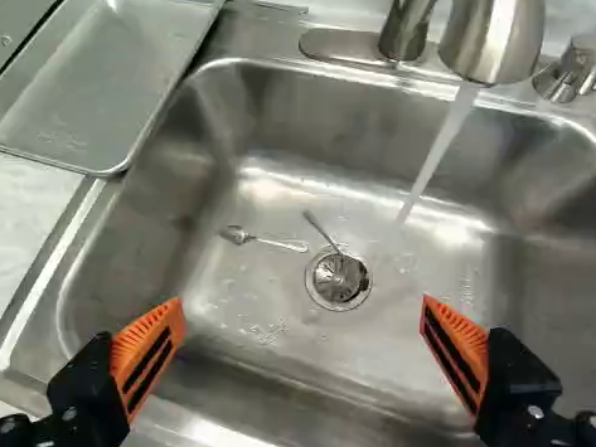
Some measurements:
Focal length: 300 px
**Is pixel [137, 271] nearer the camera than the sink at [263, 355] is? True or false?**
true

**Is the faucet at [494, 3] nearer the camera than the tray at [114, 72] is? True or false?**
true

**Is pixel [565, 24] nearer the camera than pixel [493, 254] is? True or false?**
true

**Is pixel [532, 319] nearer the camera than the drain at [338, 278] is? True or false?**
true

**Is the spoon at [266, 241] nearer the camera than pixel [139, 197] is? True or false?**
false

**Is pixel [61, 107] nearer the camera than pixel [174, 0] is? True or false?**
true

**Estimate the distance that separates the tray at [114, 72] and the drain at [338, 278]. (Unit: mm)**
445

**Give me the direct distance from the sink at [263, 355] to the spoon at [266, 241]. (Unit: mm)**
190

